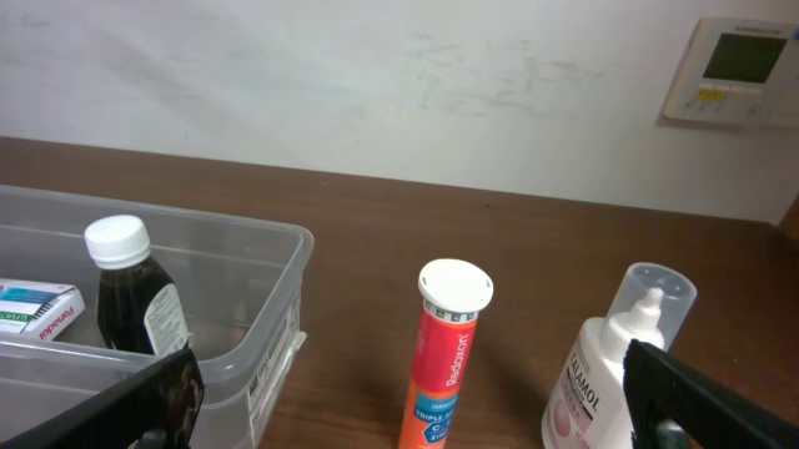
### Which direction, right or left in the image, do you nudge the white bottle at (587, 423) to move it farther from the black bottle at (140, 312)?
right

### Which way, rightward or leftward in the camera's view, must the black bottle at (140, 312) be slid to knock into the white bottle at (587, 423)?
rightward

